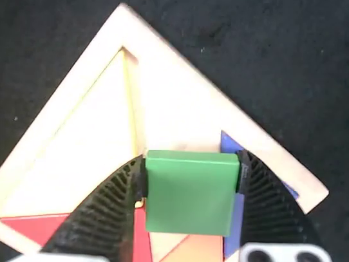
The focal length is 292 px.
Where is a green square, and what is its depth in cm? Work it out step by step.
Pixel: (190, 197)
Edge pixels: (147, 190), (234, 195)
Span in pixels = sqrt((234 - 147)**2 + (195 - 190)**2) = 87 px
Actual span ~ 3.7 cm
Depth = focal length * actual span / span in pixels = 292 * 3.7 / 87 = 12.4 cm
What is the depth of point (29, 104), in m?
0.129
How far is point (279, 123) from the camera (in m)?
0.133
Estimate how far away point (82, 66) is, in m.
0.121
